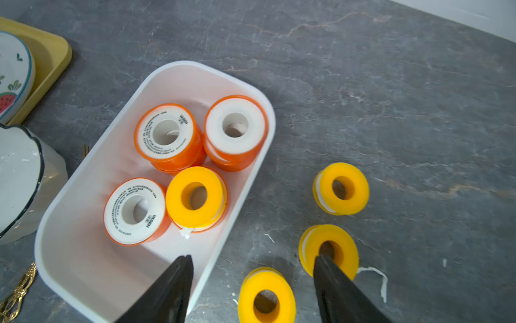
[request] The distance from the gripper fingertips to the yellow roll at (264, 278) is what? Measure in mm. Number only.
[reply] 113
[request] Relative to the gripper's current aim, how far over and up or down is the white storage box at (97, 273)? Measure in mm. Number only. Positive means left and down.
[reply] 160, 91
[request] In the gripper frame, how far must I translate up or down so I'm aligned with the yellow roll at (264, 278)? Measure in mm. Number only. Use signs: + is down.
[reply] 98
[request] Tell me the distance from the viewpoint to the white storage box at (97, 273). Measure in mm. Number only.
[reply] 185
